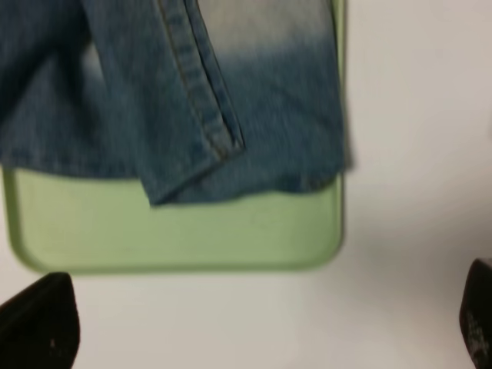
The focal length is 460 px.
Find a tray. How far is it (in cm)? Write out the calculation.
Position in the image: (193, 238)
Endpoints: (6, 220), (343, 227)
Size in pixels = √((343 − 6)² + (227 − 220)²) = 337 px
Real size ≈ 26.6 cm
Distance = focal length × real size / size in pixels = 460 × 26.6 / 337 = 36.3 cm
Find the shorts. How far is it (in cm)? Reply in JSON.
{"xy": [216, 100], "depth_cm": 32.6}
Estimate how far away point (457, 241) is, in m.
0.36
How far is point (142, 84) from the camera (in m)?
0.33
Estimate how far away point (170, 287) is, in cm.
37.7
